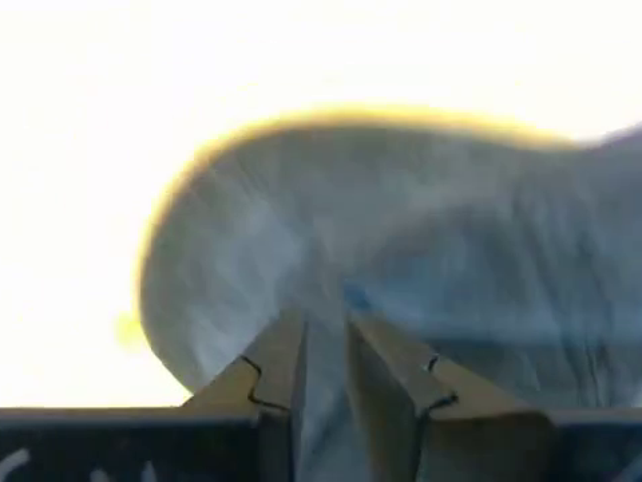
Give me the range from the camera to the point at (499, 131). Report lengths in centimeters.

19.8 centimeters

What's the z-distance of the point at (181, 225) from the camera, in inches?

8.1 inches

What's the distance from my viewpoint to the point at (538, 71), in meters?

0.202 meters

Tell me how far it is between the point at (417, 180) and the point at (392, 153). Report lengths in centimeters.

1.6 centimeters

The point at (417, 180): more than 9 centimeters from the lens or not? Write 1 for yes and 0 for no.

1

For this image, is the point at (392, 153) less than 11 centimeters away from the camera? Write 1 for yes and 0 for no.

0

